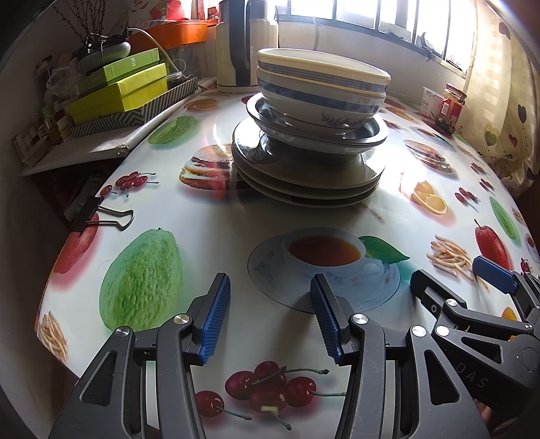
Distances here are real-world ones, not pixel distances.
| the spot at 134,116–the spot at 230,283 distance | 37.1 cm. |
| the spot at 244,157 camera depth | 15.5 cm. |
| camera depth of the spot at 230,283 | 12.7 cm. |
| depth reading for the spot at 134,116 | 28.9 cm. |
